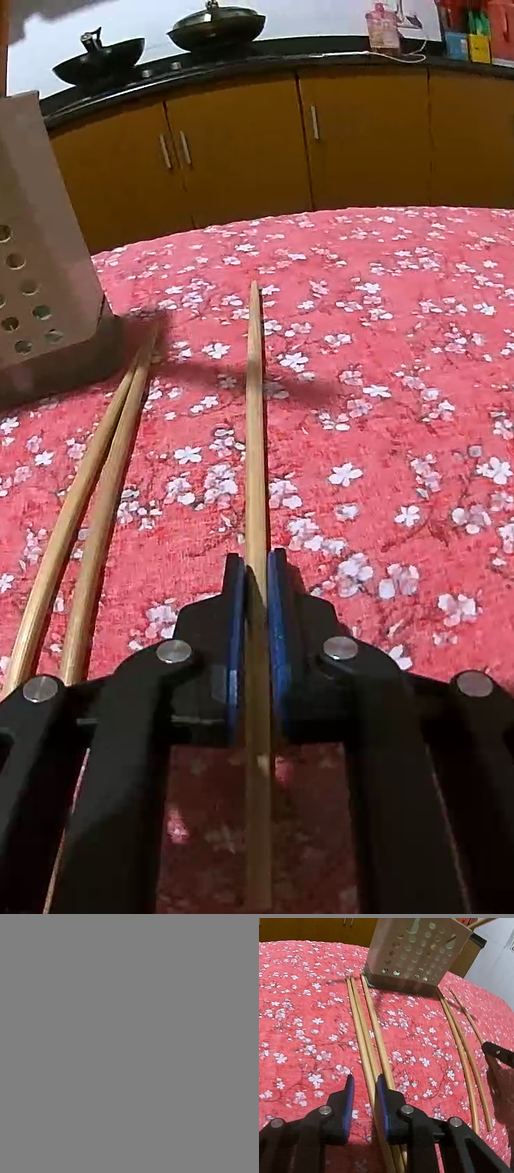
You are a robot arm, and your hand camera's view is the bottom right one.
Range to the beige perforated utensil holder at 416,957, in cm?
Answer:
19.8 cm
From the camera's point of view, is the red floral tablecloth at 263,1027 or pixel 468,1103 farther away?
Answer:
Pixel 468,1103
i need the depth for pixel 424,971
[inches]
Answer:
8.9 in
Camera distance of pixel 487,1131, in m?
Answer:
0.147 m
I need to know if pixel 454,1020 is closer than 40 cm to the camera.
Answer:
Yes
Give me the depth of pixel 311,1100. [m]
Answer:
0.108 m
